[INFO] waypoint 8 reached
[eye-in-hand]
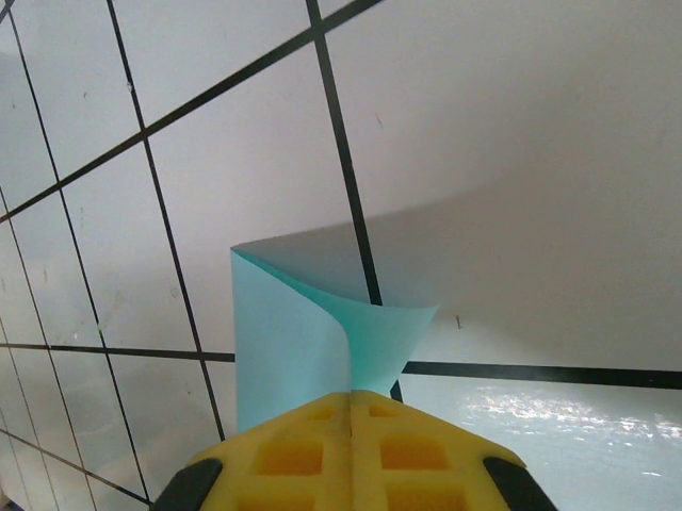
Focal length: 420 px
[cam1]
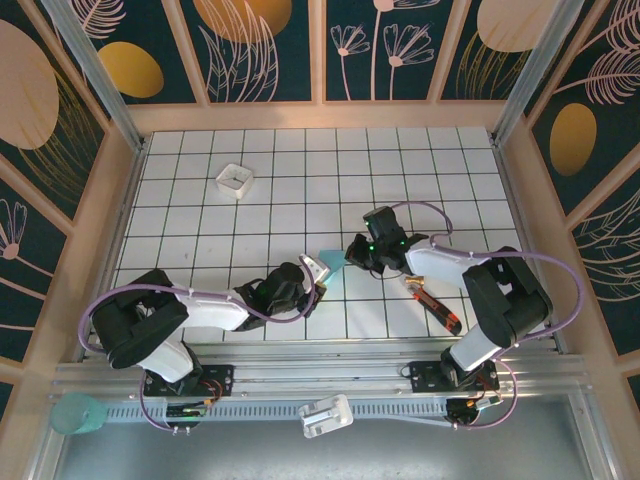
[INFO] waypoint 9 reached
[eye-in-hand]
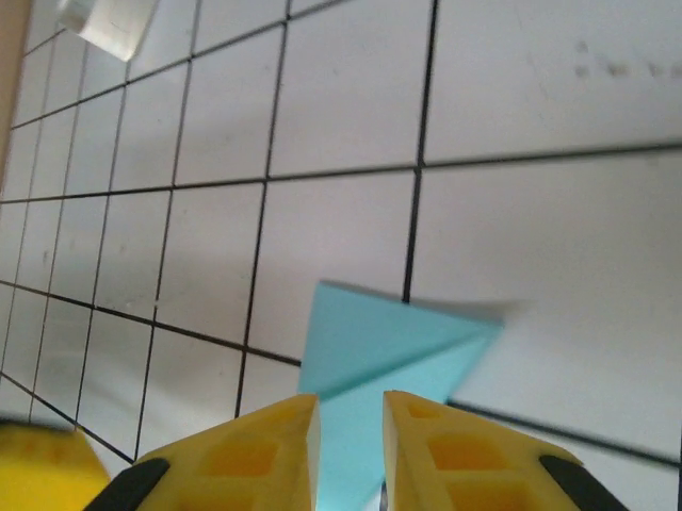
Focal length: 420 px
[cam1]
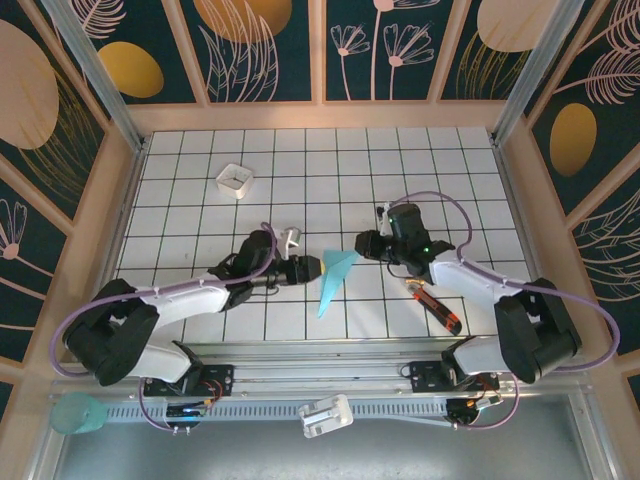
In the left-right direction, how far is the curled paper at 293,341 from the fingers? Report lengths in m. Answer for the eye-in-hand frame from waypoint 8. 0.018 metres to the left to line up with the curled paper at 293,341.
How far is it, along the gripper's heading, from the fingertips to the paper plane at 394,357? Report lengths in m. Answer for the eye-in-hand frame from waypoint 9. 0.080 metres along the approach axis.
